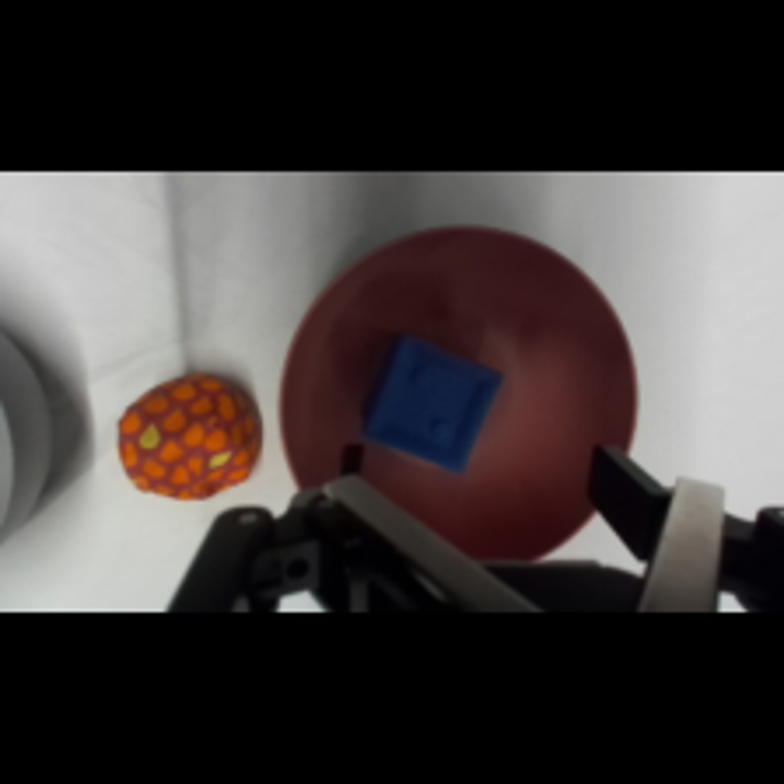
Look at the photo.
Compared to 9 centimeters, is the blue cube wider? Answer in JSON. -> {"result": false}
The grey bowl at <26, 439> or the counter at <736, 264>: which one is nearer the camera? Answer in JSON. -> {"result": "grey bowl"}
Tell me the distance from the viewpoint to the blue cube. In cm, please. Answer in JSON. -> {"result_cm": 21.9}
If you measured straight from the orange ball at <190, 435> to the pink bowl at <568, 351> with a ruler, what would you get? In cm, please. Answer in JSON. -> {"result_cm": 20.0}
